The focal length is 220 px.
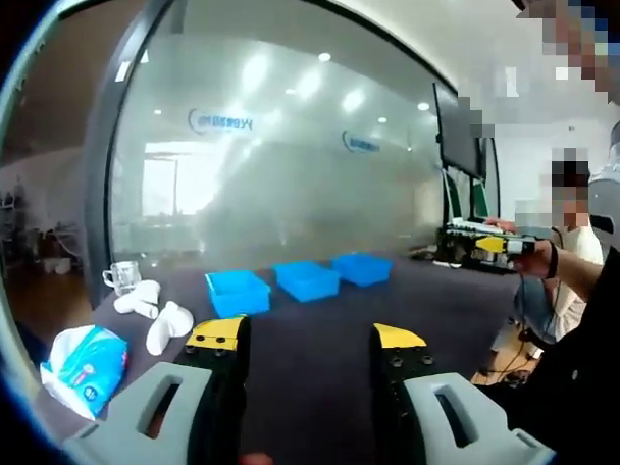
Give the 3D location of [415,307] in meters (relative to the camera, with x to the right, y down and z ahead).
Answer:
(0.236, 0.169, 0.425)

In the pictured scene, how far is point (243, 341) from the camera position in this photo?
94mm

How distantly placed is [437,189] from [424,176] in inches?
8.41

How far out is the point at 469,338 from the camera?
267mm

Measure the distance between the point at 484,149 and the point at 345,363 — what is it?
1.48m

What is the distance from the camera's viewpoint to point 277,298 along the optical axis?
0.51 m

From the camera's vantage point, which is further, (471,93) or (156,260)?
(471,93)

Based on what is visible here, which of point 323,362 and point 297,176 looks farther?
point 297,176

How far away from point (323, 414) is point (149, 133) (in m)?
0.84

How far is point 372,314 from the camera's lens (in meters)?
0.41

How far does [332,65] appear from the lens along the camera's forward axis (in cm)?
82.8

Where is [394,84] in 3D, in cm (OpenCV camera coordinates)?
(52.6, -93.2, 105.2)

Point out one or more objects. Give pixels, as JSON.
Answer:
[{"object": "blue-and-white packet", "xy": [83, 365]}, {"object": "glass cup", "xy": [123, 275]}, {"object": "person", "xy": [582, 248]}, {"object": "frosted glass wall", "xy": [287, 166]}]

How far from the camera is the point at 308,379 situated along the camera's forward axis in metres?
0.23

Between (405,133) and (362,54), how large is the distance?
551mm

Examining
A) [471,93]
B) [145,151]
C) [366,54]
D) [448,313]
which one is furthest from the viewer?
[471,93]

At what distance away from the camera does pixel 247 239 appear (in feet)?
2.44

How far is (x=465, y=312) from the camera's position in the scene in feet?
1.18
